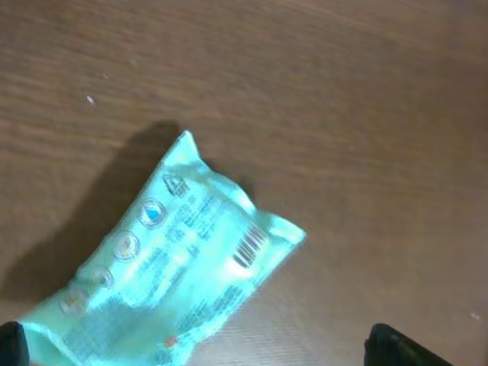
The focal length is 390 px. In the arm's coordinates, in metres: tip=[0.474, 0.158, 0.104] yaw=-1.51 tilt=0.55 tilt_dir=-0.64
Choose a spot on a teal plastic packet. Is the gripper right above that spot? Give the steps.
Teal plastic packet: at (193, 249)
Spot straight below the gripper: (123, 278)
Error right in the image ≈ 0.031 m
Error up in the image ≈ 0.011 m
Image right, in the arm's axes = (cos(yaw), sin(yaw)) = (cos(-1.51), sin(-1.51)) = (0.061, -0.998)
Image up, in the arm's axes = (-sin(yaw), cos(yaw)) = (0.998, 0.061)
Move = error right × image right + error up × image up = 0.031 × (0.061, -0.998) + 0.011 × (0.998, 0.061) = (0.013, -0.030) m
New position = tip + move = (0.474, 0.158) + (0.013, -0.030) = (0.487, 0.128) m
Length of the move = √(0.013² + (-0.030)²) = 0.033 m
Lined up (within 0.02 m)? 0.033 ≥ 0.02, so no
